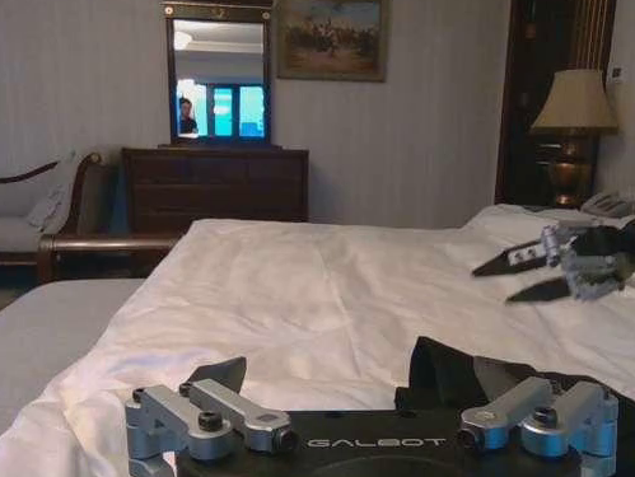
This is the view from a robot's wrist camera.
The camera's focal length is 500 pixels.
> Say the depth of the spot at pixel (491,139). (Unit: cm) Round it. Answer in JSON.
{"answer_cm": 394}
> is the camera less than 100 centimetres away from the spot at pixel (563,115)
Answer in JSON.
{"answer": false}
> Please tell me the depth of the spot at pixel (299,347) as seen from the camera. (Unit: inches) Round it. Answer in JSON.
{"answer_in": 28}
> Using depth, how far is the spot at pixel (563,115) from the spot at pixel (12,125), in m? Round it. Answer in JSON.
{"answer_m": 3.45}
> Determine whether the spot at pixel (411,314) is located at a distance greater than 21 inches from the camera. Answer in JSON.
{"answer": true}
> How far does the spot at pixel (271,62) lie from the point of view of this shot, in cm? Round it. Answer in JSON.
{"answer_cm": 361}
